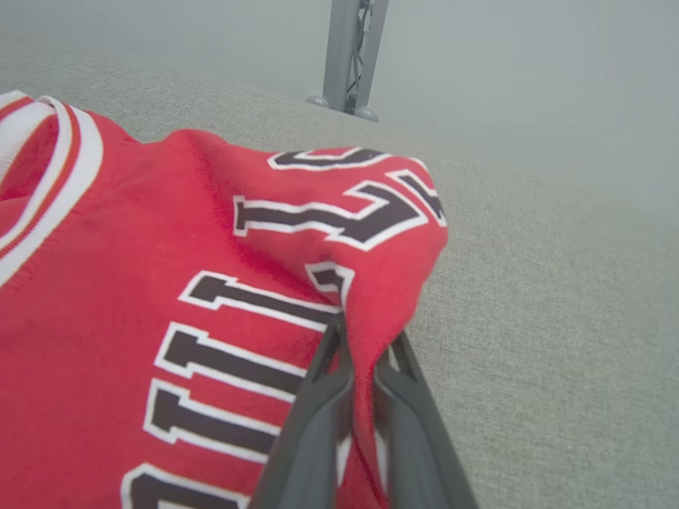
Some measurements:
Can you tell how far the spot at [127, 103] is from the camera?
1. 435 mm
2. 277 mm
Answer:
2.
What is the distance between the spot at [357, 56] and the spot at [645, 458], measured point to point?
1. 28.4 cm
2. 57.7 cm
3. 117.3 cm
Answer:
2.
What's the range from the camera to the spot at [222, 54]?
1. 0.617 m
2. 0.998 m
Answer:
1.
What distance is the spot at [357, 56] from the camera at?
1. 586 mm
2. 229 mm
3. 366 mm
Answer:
1.
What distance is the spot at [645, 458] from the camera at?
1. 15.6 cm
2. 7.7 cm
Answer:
1.
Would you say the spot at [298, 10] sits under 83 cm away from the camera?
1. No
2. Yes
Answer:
2.
